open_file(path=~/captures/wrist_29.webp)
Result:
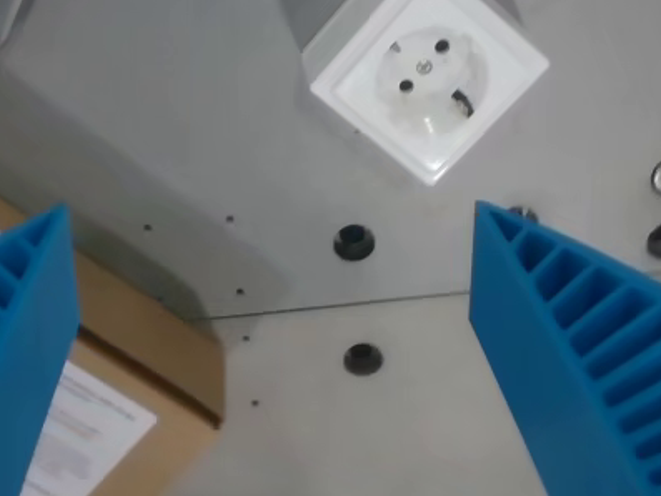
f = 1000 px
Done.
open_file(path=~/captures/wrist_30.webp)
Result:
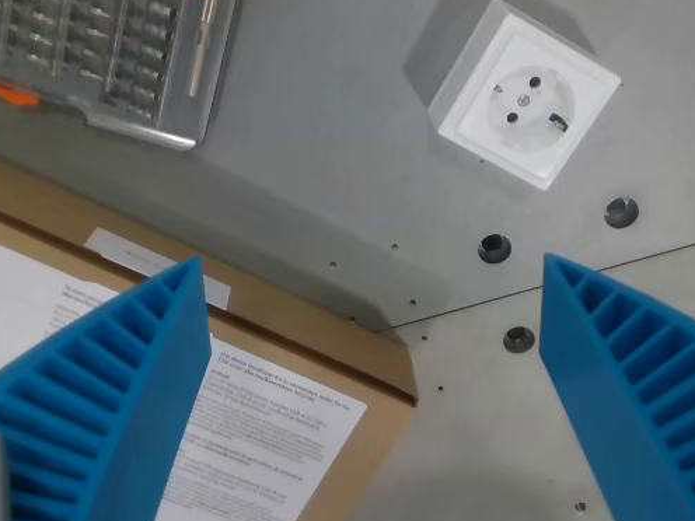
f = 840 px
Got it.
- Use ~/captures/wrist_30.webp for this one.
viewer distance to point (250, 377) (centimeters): 43
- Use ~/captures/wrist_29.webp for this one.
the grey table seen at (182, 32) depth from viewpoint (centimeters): 39
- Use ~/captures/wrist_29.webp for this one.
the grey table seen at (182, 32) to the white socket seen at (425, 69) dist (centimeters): 10
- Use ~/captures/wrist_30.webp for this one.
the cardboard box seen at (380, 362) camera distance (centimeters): 46
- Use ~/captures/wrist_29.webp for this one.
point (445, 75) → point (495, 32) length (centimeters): 3
